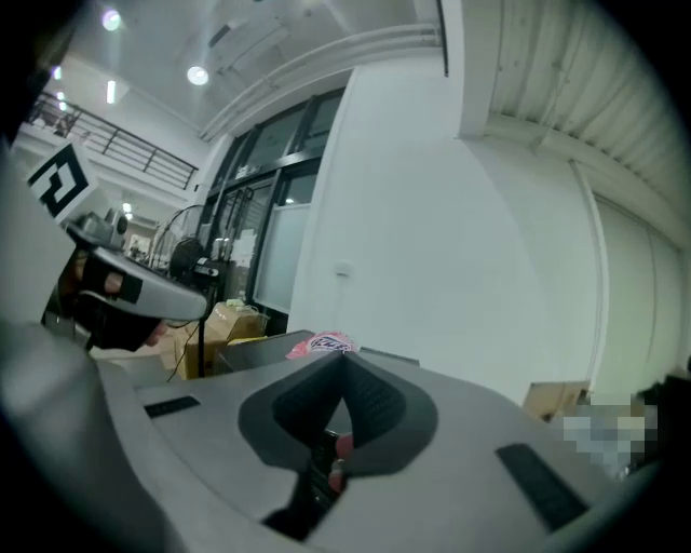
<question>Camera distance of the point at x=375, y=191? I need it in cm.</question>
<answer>107.7 centimeters</answer>
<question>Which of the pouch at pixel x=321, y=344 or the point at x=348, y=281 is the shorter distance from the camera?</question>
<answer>The pouch at pixel x=321, y=344</answer>
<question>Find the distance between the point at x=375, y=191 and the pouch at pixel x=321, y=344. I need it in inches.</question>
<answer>40.7 inches</answer>
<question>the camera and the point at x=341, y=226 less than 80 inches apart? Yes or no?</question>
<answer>Yes</answer>
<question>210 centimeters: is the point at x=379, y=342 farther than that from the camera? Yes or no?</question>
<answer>No</answer>
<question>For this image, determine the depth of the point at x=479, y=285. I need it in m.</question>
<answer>0.761 meters</answer>
